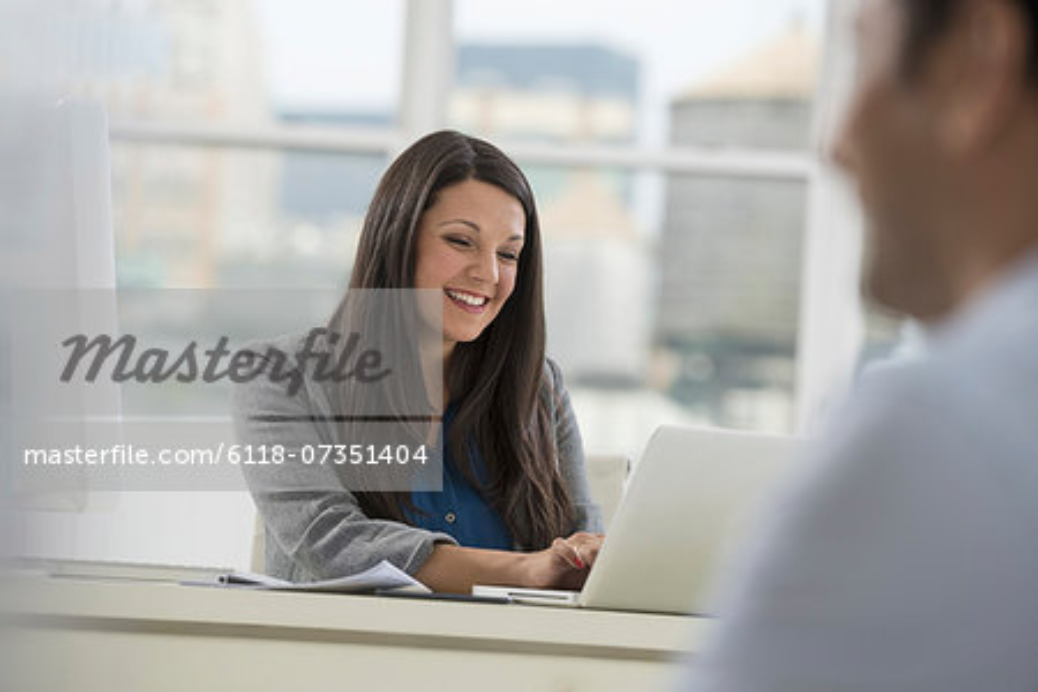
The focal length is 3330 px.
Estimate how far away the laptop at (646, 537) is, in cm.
281.1
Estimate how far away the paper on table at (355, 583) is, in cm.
279.0
